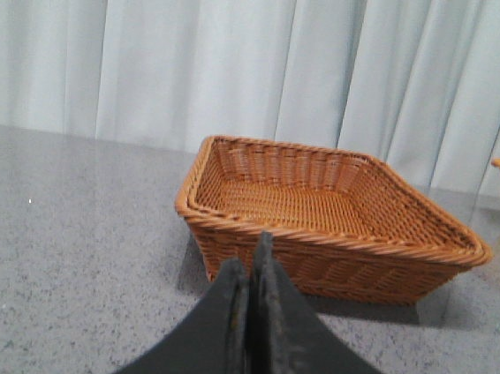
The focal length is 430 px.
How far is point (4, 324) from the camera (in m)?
0.265
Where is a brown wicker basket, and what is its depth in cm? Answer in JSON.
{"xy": [328, 220], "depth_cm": 50.6}
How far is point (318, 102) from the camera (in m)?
0.764
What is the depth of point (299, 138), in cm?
78.1
